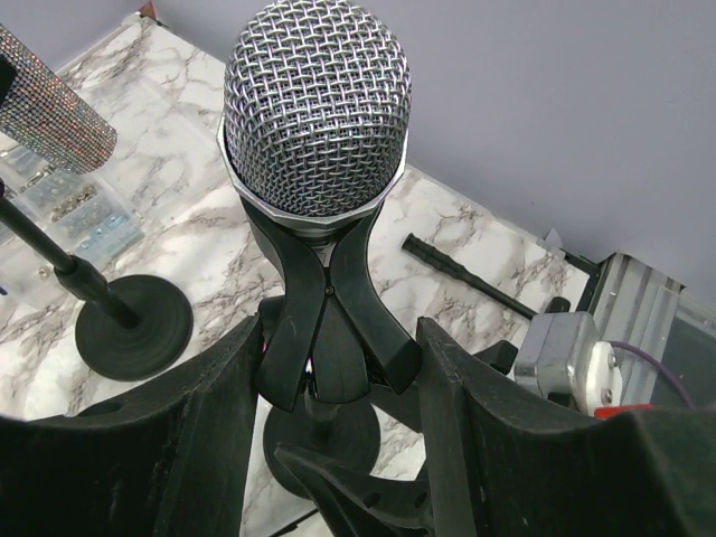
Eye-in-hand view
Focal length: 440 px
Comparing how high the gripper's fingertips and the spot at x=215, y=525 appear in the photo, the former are higher.
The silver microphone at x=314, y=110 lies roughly 7.7 cm from the fingertips.
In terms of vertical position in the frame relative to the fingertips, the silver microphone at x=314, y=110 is further up.
